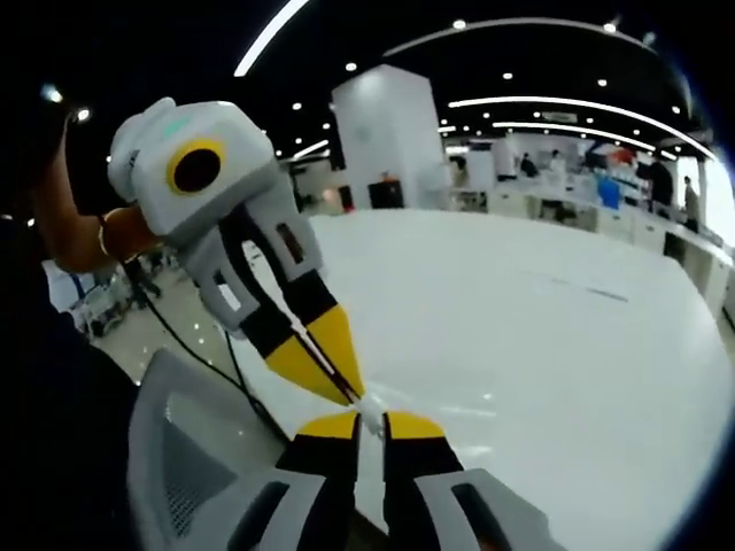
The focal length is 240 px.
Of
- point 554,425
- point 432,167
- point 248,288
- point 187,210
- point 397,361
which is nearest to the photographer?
point 187,210

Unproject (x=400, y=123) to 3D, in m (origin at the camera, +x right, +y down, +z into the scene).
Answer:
(0.326, -1.767, 2.037)

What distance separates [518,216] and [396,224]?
4.936 feet

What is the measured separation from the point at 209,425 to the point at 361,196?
292.1 centimetres

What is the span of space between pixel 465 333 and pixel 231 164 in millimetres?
376

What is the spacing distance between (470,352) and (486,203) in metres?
2.236

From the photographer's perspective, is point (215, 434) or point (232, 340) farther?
point (232, 340)

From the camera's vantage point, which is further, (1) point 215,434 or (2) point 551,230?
(2) point 551,230

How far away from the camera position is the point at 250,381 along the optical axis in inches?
13.38

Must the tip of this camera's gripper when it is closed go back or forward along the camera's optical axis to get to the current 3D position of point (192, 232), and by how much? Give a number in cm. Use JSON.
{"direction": "back", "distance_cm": 2.4}

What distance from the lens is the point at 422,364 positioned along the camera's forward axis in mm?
328

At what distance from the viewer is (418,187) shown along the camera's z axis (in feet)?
8.043

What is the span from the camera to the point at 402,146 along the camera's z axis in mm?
2152

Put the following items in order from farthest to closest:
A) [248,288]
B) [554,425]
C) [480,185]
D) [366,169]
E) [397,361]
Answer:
[366,169] → [480,185] → [397,361] → [554,425] → [248,288]

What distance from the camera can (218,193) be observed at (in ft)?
0.314

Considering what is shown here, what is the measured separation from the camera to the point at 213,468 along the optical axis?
0.149m

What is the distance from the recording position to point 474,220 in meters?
1.004

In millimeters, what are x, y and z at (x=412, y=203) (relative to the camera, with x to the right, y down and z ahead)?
(478, -982, 2466)

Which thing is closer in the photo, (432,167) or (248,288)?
(248,288)

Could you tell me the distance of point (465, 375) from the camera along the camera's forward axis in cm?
29.3

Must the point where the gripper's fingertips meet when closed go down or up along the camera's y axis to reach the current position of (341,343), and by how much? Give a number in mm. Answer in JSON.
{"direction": "up", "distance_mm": 29}

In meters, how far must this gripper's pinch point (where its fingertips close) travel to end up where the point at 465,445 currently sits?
0.159

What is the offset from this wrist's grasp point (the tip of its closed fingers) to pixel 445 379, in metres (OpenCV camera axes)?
(0.089, 0.057, 0.169)

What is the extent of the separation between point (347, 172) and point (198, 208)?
306.7 cm

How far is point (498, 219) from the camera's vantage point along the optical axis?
98.0 centimetres

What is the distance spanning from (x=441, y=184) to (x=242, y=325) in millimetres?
2627

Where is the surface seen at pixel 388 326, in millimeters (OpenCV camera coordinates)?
(35, 56, 421)
